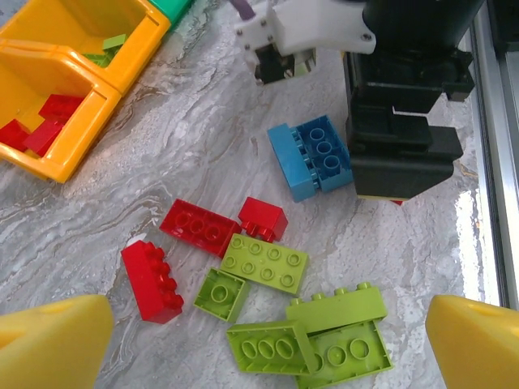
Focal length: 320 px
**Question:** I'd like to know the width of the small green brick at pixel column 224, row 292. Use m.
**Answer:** 0.035m

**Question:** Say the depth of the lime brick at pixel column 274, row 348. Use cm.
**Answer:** 20.5cm

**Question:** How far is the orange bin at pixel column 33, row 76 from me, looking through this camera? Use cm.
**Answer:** 38.8cm

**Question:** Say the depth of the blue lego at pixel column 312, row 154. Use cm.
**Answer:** 27.8cm

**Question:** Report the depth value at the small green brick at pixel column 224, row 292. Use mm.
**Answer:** 249mm

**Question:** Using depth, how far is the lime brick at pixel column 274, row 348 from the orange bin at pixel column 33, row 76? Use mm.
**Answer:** 422mm

